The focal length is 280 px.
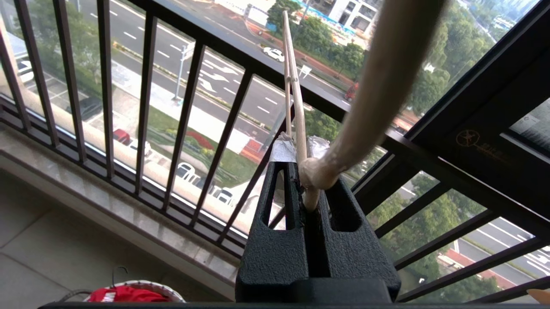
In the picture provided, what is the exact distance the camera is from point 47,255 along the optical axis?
3.843 ft

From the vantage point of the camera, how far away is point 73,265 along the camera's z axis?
3.886 ft

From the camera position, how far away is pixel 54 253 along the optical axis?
46.54 inches

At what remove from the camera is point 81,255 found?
1210 millimetres

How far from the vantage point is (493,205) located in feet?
1.934

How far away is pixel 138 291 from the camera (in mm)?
868

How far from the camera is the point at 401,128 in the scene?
61.1 centimetres
